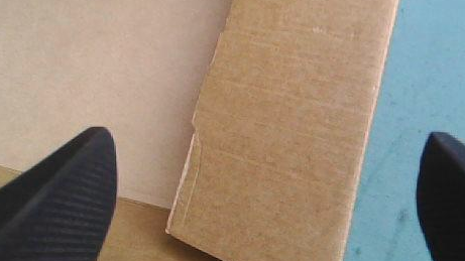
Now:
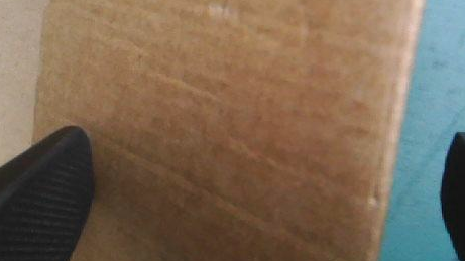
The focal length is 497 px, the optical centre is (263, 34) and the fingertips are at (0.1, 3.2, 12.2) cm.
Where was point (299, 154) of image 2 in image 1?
[348, 76]
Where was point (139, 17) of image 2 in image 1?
[278, 34]
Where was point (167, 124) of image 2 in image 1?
[288, 75]
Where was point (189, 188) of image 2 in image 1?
[296, 98]
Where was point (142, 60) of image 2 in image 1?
[277, 50]
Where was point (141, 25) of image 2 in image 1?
[278, 37]
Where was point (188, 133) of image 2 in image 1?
[298, 76]
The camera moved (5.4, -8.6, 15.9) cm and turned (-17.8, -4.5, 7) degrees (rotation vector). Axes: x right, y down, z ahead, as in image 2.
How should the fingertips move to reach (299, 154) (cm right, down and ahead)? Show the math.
In image 1: (348, 76)
Lens distortion: small
With the camera's turn undone = (348, 76) rotated by (17.8, 4.5, -7) degrees = (387, -95)
Disparity in y = -95 - 154 = -249 px
Pixels from centre = -95 - 34 = -129 px
Depth = (focal length * move down - pixels from centre * move ahead) / disparity = (497 * (-8.6) - (-129) * 15.9) / (-249) = (-4274.2 - (-2051.1)) / (-249) = -2223.1 / (-249) = 8.9 cm
Right of the camera = (x - centre x) * depth / focal length = (299 - 263) * 8.9 / 497 = 0.6 cm
Down from the camera = (y - centre y) * depth / focal length = (154 - 34) * 8.9 / 497 = 2.1 cm
From the fingertips = (right, down, depth) - fingertips = (0.6, 2.1, 8.9) - (0.1, 3.2, 12.2) = (0.5, -1.1, -3.3) cm
Between the fingers? no
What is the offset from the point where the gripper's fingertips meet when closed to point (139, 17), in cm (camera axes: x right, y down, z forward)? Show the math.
In image 1: (278, 34)
Lens distortion: small
With the camera's turn undone = (278, 34) rotated by (17.8, 4.5, -7) degrees = (309, -130)
Disparity in x = 309 - 139 = 170 px
Pixels from centre = 309 - 263 = 46 px
Depth = (focal length * move right - pixels from centre * move ahead) / disparity = (497 * 5.4 - 46 * 15.9) / 170 = (2683.8 - 731.4) / 170 = 1952.4 / 170 = 11.5 cm
Right of the camera = (x - centre x) * depth / focal length = (139 - 263) * 11.5 / 497 = -2.9 cm
Down from the camera = (y - centre y) * depth / focal length = (17 - 34) * 11.5 / 497 = -0.4 cm
From the fingertips = (right, down, depth) - fingertips = (-2.9, -0.4, 11.5) - (0.1, 3.2, 12.2) = (-3.0, -3.6, -0.7) cm
Between the fingers? no
